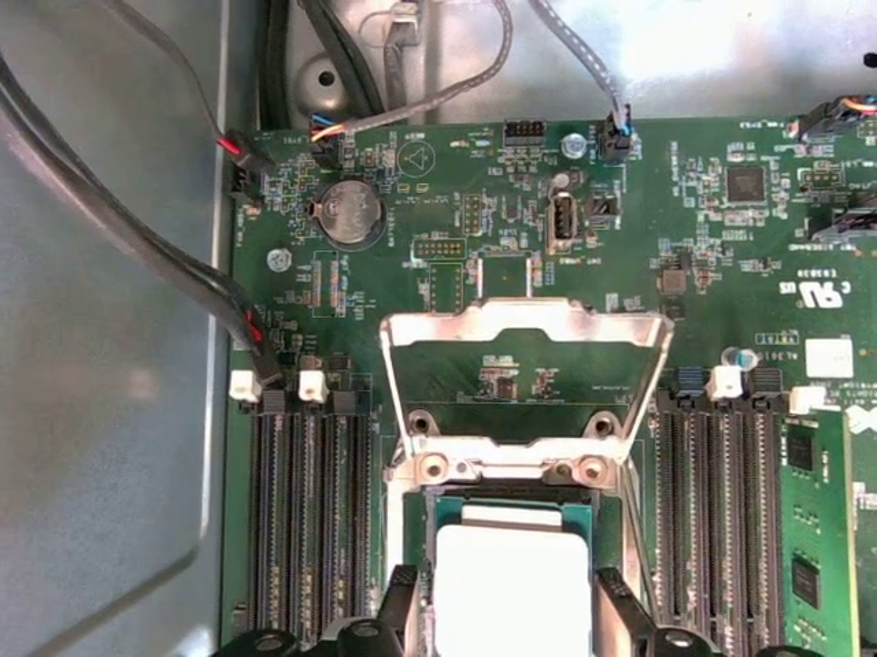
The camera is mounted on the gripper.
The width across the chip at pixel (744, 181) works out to 0.4 inches.
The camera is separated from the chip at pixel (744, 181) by 6.5 inches.
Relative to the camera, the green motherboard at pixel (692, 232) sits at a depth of 6.6 inches.
